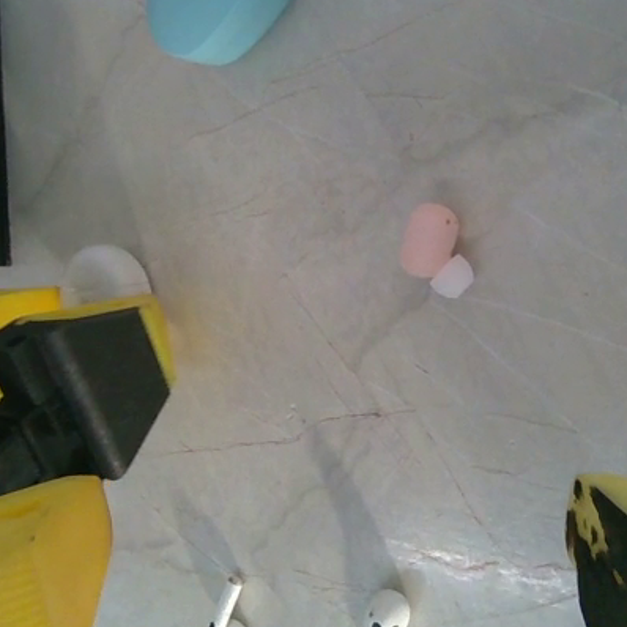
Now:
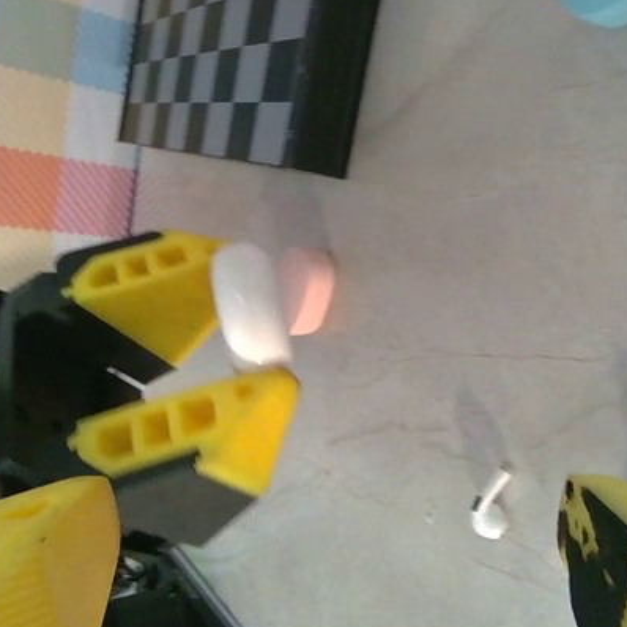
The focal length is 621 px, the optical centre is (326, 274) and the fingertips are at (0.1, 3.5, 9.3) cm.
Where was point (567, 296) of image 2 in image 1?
[250, 373]
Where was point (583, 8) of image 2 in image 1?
[180, 47]
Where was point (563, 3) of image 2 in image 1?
[159, 43]
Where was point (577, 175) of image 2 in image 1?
[229, 234]
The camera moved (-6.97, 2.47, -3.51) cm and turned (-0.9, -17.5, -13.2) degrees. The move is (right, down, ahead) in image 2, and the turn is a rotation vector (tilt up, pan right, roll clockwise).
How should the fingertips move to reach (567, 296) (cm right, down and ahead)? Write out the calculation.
Match in image 1: (250, 373)
Lens distortion: small
Corrected for the turn = (250, 373) rotated by (0.9, 17.5, 13.2) degrees = (420, 365)
Shift in x = 420 - 567 = -147 px
Pixels from centre = 420 - 326 = 94 px
Depth = (focal length * move right - pixels from centre * move ahead) / shift = (621 * (-6.97) - 94 * (-3.51)) / (-147) = (-4328.37 - (-329.94)) / (-147) = -3998.43 / (-147) = 27.2 cm
Right of the camera = (x - centre x) * depth / focal length = (567 - 326) * 27.2 / 621 = 10.6 cm
Down from the camera = (y - centre y) * depth / focal length = (296 - 274) * 27.2 / 621 = 1.0 cm
Offset = (right, down, depth) - fingertips = (10.6, 1.0, 27.2) - (0.1, 3.5, 9.3) = (10.5, -2.5, 17.9) cm
If I closed now, would that point be between the fingertips? no
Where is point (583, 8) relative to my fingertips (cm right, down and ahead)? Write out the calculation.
Match in image 1: (180, 47)
Lens distortion: small
Corrected for the turn = (180, 47) rotated by (0.9, 17.5, 13.2) degrees = (427, 33)
Shift in x = 427 - 583 = -156 px
Pixels from centre = 427 - 326 = 101 px
Depth = (focal length * move right - pixels from centre * move ahead) / shift = (621 * (-6.97) - 101 * (-3.51)) / (-156) = (-4328.37 - (-354.51)) / (-156) = -3973.86 / (-156) = 25.5 cm
Right of the camera: about 10.7 cm
Down from the camera: about -11.0 cm
Offset = (right, down, depth) - fingertips = (10.7, -11.0, 25.5) - (0.1, 3.5, 9.3) = (10.6, -14.5, 16.2) cm
If I closed now, would that point be between the fingertips? no
